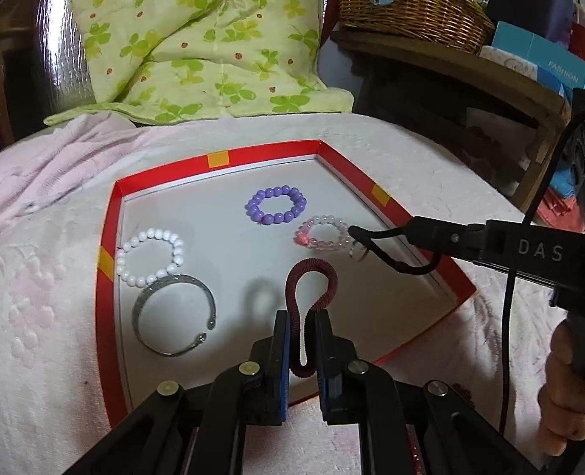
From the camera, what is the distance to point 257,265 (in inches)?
7.87

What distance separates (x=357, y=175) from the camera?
28.1 centimetres

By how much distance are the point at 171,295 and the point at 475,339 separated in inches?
9.67

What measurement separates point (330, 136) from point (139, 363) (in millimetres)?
439

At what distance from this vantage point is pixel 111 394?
9.9cm

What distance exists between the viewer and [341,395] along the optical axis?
0.065 meters

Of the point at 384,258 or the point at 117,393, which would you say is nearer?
the point at 117,393

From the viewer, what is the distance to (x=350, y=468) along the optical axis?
101 millimetres

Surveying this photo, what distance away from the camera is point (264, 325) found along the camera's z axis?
0.164m

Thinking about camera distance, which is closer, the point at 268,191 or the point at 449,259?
the point at 449,259

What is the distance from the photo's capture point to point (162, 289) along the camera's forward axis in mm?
175

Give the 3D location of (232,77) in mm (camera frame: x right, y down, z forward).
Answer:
(-161, -426, 584)

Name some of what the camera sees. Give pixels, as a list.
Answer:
- pale pink bead bracelet (324,233)
- maroon coiled hair tie (311,278)
- silver cuff bangle (175,313)
- green clover-print quilt (196,36)
- purple bead bracelet (277,205)
- wicker basket (412,6)

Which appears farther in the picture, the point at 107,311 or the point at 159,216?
the point at 159,216

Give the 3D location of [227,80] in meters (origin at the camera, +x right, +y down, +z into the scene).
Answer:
(-0.171, -0.415, 0.580)

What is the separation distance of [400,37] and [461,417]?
2.482ft

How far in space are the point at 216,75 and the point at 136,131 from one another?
0.975ft

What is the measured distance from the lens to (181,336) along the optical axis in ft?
0.495
